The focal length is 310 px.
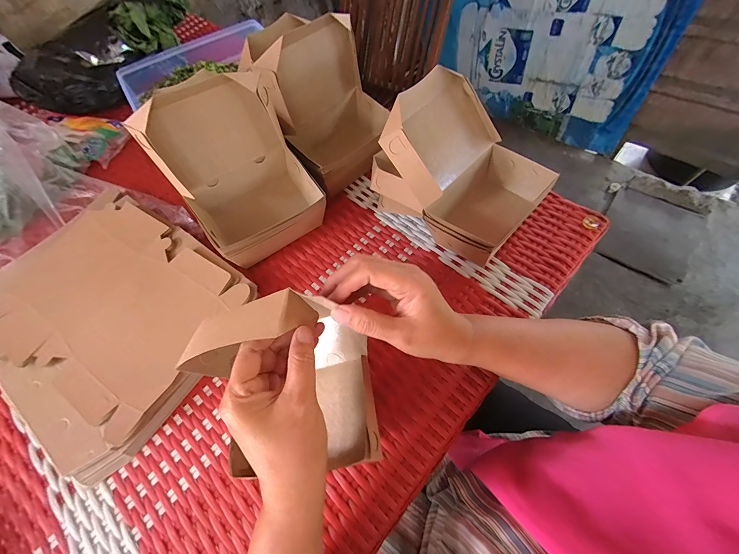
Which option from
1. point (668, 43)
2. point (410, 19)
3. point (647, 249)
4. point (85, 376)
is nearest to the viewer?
point (85, 376)

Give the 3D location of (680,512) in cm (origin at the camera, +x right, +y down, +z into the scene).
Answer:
(17.6, 13.4, 17.6)

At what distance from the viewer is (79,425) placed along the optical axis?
0.32 metres

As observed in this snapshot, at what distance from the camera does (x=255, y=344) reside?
0.754ft

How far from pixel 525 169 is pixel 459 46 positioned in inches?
50.62

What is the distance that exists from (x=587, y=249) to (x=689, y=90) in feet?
4.51

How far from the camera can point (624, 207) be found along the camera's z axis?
4.419ft

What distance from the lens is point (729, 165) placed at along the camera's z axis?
1218 millimetres

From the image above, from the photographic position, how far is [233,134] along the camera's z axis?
353 millimetres

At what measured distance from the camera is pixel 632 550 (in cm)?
18.0

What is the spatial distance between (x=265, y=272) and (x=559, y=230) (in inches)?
15.53

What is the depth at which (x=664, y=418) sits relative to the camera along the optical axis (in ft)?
0.85

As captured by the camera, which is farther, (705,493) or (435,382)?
(435,382)

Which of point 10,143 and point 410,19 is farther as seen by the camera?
point 410,19

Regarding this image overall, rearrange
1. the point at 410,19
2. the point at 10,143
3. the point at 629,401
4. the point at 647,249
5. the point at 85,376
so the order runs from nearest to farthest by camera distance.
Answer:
the point at 629,401
the point at 85,376
the point at 10,143
the point at 410,19
the point at 647,249

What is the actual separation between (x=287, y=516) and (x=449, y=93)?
0.42 metres

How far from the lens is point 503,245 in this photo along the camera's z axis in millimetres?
405

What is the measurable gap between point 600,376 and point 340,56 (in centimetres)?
47.3

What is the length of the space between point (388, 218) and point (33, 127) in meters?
0.58

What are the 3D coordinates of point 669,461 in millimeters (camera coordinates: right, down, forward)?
(189, 117, 196)

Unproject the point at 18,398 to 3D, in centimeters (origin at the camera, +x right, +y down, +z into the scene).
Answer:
(-38.4, 13.3, 33.8)

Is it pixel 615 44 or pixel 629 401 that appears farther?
pixel 615 44

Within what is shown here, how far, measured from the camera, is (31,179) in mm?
467
